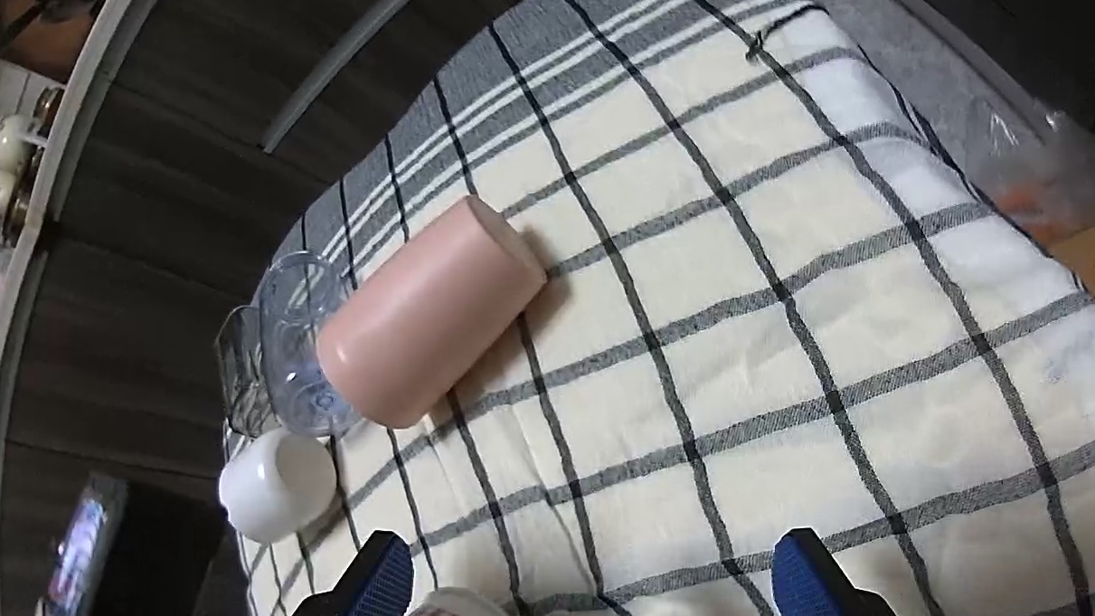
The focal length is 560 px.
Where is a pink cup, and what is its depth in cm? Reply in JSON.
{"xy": [449, 293], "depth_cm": 23.7}
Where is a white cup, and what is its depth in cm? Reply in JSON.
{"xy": [278, 485], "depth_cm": 29.2}
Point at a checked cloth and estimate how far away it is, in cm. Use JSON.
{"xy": [781, 321], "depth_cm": 20.5}
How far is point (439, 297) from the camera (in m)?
0.237
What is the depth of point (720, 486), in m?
0.206
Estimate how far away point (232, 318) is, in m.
0.356
